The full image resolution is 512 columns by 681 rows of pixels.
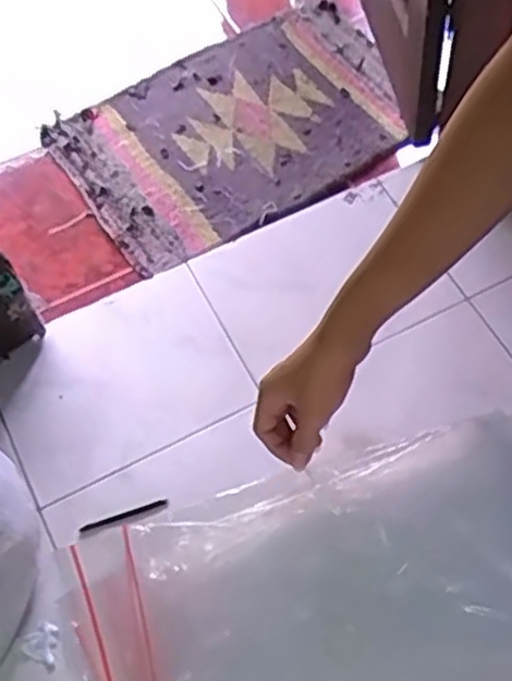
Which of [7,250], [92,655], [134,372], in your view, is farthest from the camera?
[7,250]

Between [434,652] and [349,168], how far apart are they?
1273mm

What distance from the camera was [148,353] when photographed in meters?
1.319

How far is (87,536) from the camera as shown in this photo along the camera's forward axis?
3.803 feet

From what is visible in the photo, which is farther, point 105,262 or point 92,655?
point 105,262

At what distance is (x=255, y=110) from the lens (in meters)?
1.744

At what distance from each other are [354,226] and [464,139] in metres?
1.027

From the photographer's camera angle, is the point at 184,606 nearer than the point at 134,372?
Yes

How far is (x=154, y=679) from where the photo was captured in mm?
491

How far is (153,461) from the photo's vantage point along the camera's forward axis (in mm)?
1208

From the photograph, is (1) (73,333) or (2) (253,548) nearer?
(2) (253,548)

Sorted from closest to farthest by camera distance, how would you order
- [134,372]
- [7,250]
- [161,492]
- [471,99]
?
[471,99], [161,492], [134,372], [7,250]

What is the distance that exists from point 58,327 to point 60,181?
18.45 inches

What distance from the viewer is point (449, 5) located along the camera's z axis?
50.27 inches

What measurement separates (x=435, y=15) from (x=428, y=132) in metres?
0.225

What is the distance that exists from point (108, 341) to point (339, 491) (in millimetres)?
849

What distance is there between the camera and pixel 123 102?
177.9cm

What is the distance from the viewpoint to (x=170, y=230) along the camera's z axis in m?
1.567

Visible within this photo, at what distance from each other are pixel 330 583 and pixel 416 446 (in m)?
0.130

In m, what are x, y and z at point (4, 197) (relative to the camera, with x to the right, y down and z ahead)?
(-0.506, -0.280, 1.666)

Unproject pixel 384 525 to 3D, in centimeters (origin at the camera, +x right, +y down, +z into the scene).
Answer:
(9.5, 13.8, 54.3)

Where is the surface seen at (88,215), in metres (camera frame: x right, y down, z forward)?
(-0.332, -0.240, 1.623)

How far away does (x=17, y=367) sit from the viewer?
132.9 centimetres
